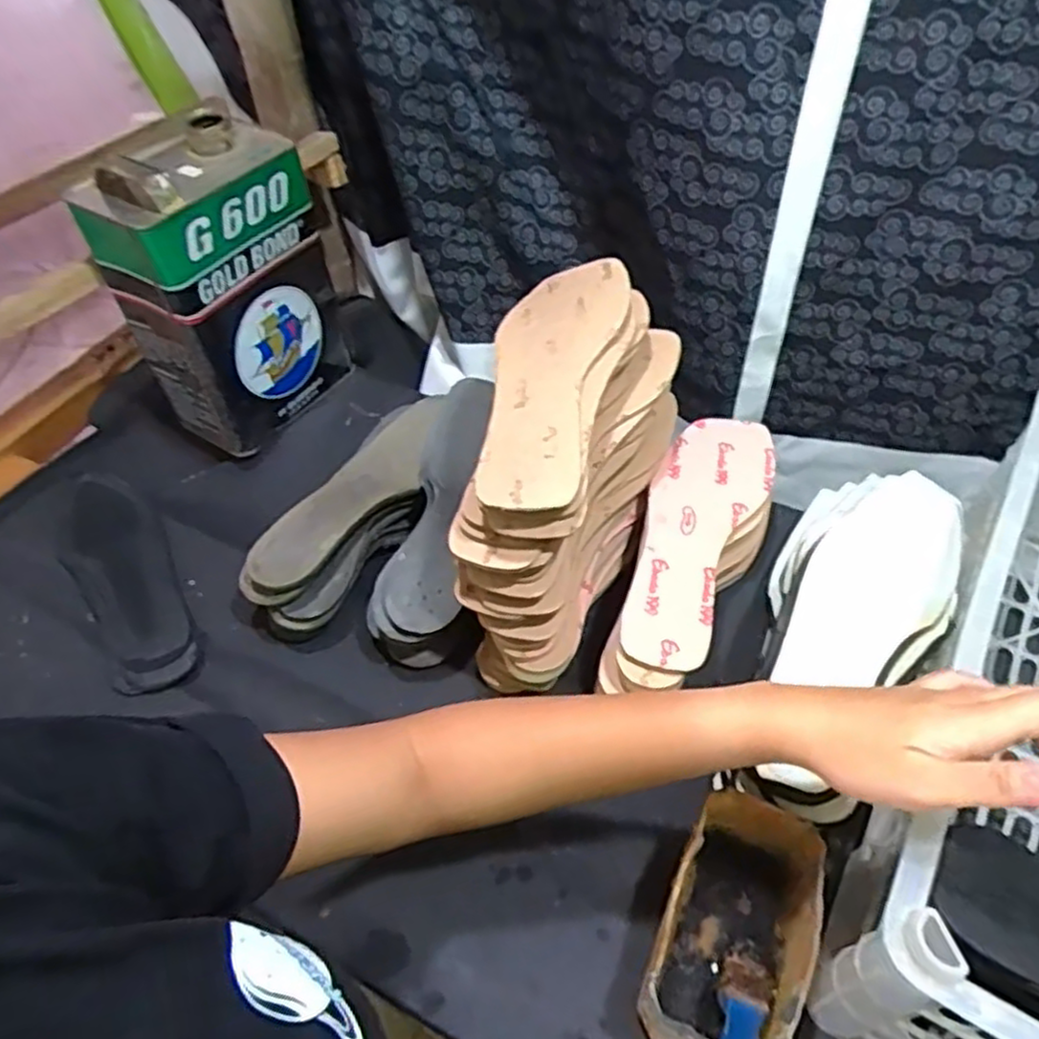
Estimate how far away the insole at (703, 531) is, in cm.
55.7
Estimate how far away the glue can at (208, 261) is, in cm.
66.4
